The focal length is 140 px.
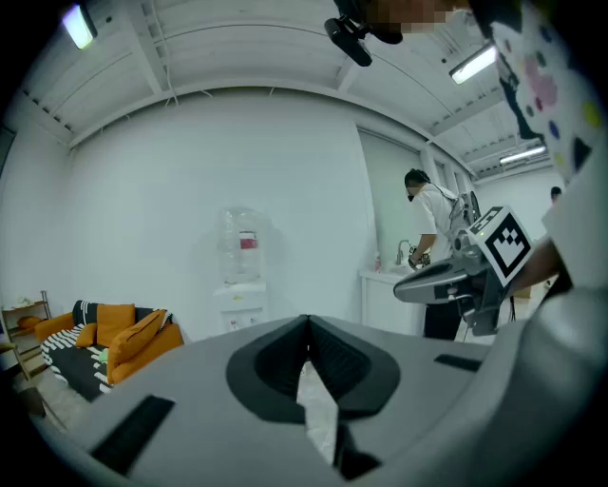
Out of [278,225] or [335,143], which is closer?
[278,225]

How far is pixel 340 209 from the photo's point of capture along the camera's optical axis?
1240 mm

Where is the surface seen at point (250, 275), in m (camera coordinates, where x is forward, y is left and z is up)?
(0.815, 0.331, -0.185)

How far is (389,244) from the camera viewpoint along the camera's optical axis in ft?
5.323

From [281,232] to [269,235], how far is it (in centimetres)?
9.6

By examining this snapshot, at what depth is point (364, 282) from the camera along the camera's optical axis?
3.953 feet

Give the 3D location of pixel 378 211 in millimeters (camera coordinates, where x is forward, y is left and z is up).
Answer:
(1599, -878, 396)

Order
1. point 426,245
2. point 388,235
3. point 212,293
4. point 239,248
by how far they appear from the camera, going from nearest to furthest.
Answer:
point 239,248
point 426,245
point 212,293
point 388,235

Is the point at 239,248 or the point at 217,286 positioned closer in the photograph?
the point at 239,248

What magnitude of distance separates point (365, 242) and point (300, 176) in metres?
0.837

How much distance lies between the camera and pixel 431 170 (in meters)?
1.983

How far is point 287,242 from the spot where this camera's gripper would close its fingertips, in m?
0.994

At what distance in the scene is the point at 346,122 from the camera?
1.355 meters

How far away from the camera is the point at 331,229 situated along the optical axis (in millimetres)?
1202

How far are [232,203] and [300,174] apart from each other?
0.605 m

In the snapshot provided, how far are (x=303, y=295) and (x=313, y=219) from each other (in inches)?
24.42

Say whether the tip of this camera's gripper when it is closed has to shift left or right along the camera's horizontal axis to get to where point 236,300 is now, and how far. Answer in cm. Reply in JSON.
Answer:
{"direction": "left", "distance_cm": 38.2}

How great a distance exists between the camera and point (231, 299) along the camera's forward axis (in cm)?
69.2

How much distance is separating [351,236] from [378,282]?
466mm

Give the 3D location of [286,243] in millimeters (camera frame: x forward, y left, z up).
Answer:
(1089, 148, 11)

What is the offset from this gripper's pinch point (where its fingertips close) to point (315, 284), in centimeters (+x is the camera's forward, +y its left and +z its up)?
(102.8, -7.4, -27.6)

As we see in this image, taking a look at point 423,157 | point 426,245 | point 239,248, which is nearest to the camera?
point 239,248

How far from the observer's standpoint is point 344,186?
4.165 ft

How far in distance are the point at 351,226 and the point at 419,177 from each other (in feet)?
2.601

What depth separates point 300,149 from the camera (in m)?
1.162

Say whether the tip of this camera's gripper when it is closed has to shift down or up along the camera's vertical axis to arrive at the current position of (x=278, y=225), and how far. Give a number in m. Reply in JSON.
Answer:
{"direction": "up", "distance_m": 0.195}

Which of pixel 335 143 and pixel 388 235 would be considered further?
pixel 388 235
